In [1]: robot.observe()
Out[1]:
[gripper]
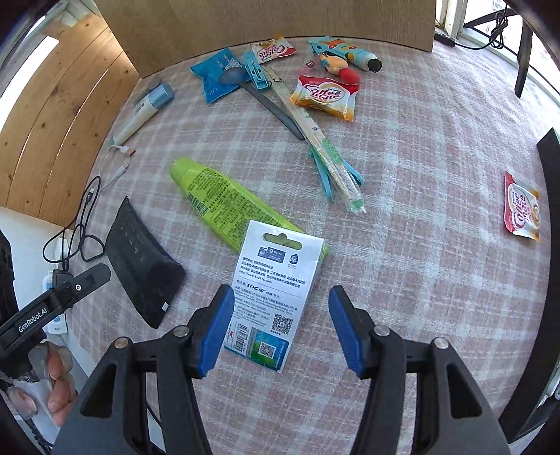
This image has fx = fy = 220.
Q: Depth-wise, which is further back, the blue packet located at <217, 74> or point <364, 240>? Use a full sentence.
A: Of the two, the blue packet located at <217, 74> and point <364, 240>, the farther is the blue packet located at <217, 74>.
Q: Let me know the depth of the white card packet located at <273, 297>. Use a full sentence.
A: Along the camera's viewing axis, the white card packet located at <273, 297> is 14 cm out.
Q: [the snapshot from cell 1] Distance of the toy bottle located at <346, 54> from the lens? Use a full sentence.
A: The scene depth at the toy bottle located at <346, 54> is 17 cm.
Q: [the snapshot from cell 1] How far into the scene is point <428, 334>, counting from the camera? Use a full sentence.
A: The distance between the lens and point <428, 334> is 12 cm.
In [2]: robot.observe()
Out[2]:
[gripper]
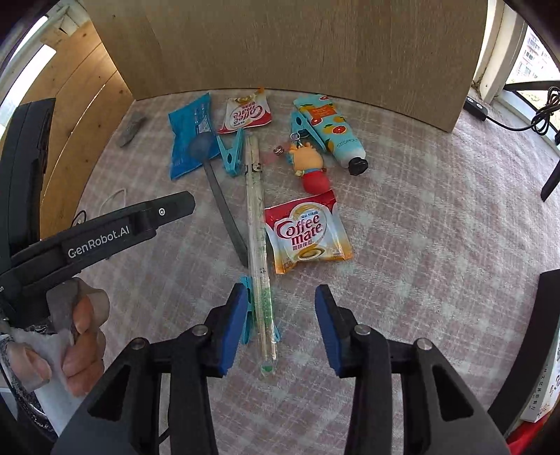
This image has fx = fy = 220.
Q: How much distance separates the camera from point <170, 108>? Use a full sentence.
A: The distance between the camera and point <170, 108> comes out to 26 cm.
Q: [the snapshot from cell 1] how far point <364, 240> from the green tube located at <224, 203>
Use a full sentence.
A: A straight line from point <364, 240> to the green tube located at <224, 203> would be 11 cm long.
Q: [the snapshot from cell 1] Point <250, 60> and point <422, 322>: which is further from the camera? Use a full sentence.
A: For point <250, 60> versus point <422, 322>, the deeper object is point <250, 60>.
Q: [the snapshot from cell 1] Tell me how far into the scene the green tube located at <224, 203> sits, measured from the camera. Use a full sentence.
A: The distance between the camera and the green tube located at <224, 203> comes out to 17 cm.
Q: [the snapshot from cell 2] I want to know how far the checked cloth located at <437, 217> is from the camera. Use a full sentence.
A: From the look of it, the checked cloth located at <437, 217> is 14 cm from the camera.
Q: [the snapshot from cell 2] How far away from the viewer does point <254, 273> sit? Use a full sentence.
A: The camera sees point <254, 273> at a depth of 16 cm.
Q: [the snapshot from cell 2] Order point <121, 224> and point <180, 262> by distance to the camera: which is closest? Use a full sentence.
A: Out of point <121, 224> and point <180, 262>, closest to the camera is point <121, 224>.
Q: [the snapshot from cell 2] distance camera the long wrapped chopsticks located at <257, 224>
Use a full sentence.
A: Measured from the camera, the long wrapped chopsticks located at <257, 224> are 17 cm away.
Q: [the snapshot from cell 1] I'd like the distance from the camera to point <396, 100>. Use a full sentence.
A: Point <396, 100> is at a depth of 16 cm.
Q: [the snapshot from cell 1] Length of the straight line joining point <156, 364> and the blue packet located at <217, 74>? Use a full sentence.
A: The actual distance between point <156, 364> and the blue packet located at <217, 74> is close to 31 cm.
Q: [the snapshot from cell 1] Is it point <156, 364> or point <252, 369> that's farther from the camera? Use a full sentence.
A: As for point <156, 364> and point <252, 369>, the farther away is point <252, 369>.
